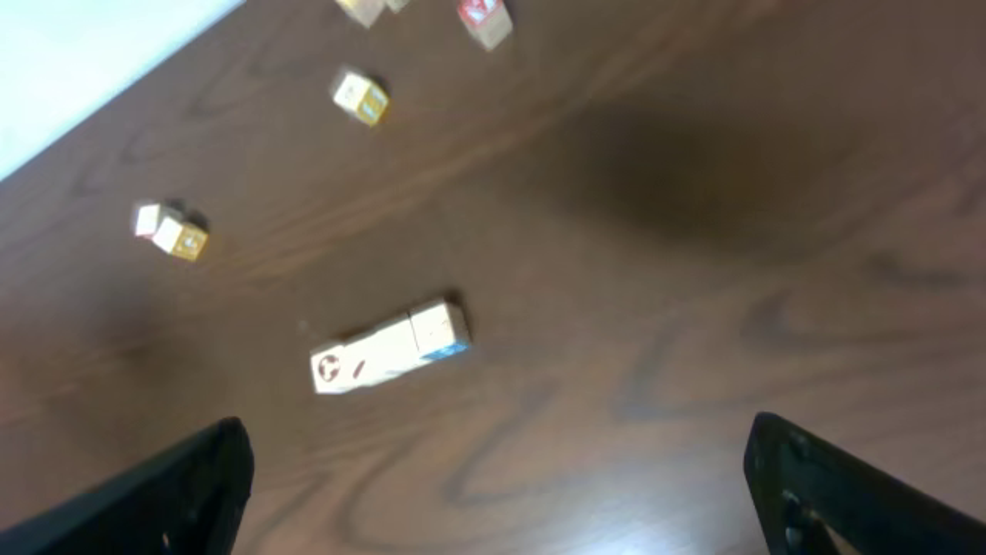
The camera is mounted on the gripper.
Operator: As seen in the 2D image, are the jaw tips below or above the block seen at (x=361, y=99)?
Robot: Below.
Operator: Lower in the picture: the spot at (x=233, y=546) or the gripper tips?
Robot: The spot at (x=233, y=546).
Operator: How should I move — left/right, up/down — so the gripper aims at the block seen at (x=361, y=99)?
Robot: Left 4.4 in and up 1.2 in.
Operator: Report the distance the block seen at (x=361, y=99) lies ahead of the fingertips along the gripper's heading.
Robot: 14.7 in.
